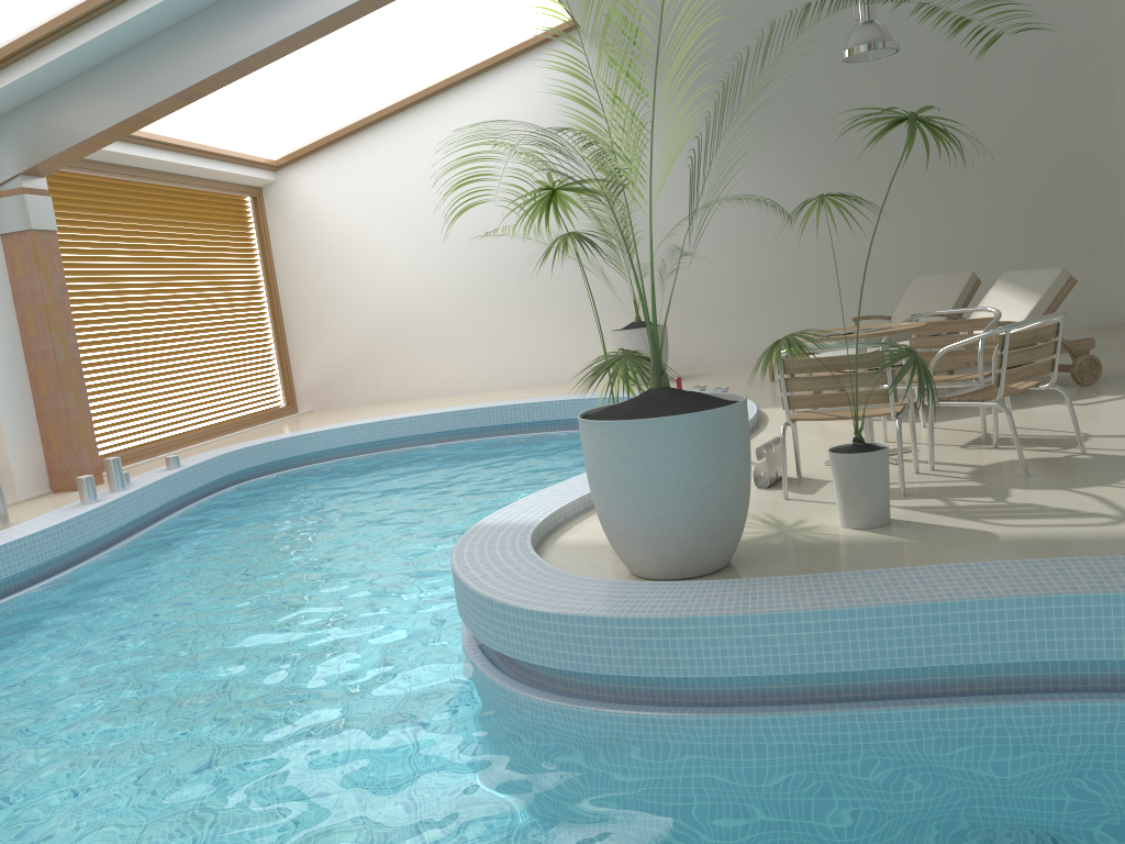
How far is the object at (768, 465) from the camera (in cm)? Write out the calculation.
Endpoints: (766, 441), (767, 487)
True size: about 24.1 cm
Size in the image = sqrt((767 - 766)^2 + (487 - 441)^2) = 46 px
Focal length: about 970 px
Distance = focal length * true size / size in the image = 970 * 24.1 / 46 = 508.2 cm
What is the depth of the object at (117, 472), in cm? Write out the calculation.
Endpoints: (110, 457), (120, 490)
True size: about 26.4 cm
Size in the image = sqrt((120 - 110)^2 + (490 - 457)^2) = 34 px
Distance = focal length * true size / size in the image = 970 * 26.4 / 34 = 753.2 cm
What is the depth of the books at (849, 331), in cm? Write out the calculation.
Endpoints: (820, 332), (872, 328)
True size: about 28.6 cm
Size in the image = sqrt((872 - 820)^2 + (332 - 328)^2) = 52 px
Distance = focal length * true size / size in the image = 970 * 28.6 / 52 = 533.5 cm
